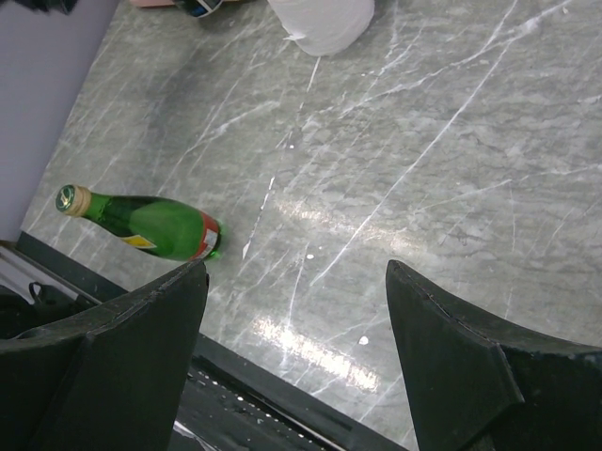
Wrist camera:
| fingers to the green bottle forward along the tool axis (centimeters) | 16.5 |
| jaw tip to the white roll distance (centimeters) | 37.4 |
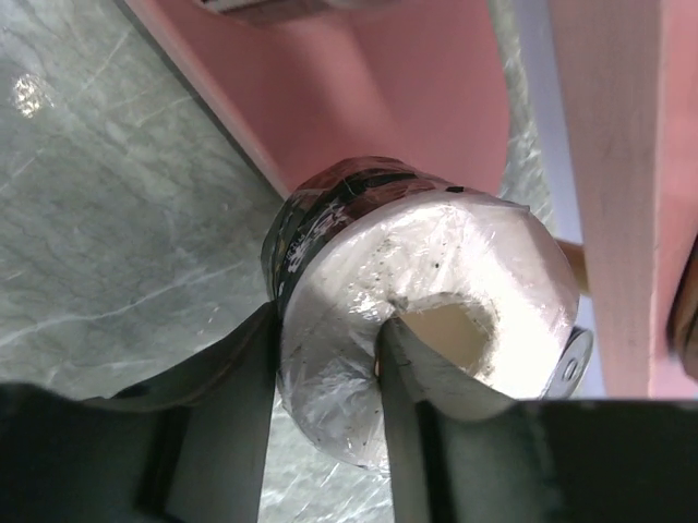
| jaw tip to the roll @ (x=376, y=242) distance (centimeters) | 3.8 |
